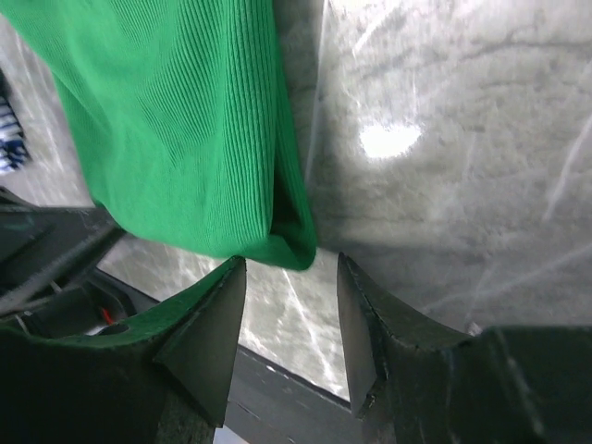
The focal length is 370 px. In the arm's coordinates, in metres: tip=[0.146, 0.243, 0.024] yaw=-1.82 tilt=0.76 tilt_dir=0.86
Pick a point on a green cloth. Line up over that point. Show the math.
Green cloth: at (171, 85)
Spot straight below the gripper: (290, 265)
Error right in the image ≈ -0.051 m
Error up in the image ≈ 0.066 m
Image right, in the arm's axes = (cos(yaw), sin(yaw)) = (cos(-1.82), sin(-1.82)) = (-0.247, -0.969)
Image up, in the arm's axes = (-sin(yaw), cos(yaw)) = (0.969, -0.247)
Move = error right * image right + error up * image up = -0.051 * (-0.247, -0.969) + 0.066 * (0.969, -0.247) = (0.077, 0.033) m
Target = tip + move = (0.146, 0.243) + (0.077, 0.033) = (0.223, 0.276) m
Length of the move = sqrt(0.077^2 + 0.033^2) = 0.084 m
Lined up before moving (within 0.02 m)? 0.084 >= 0.02, so no
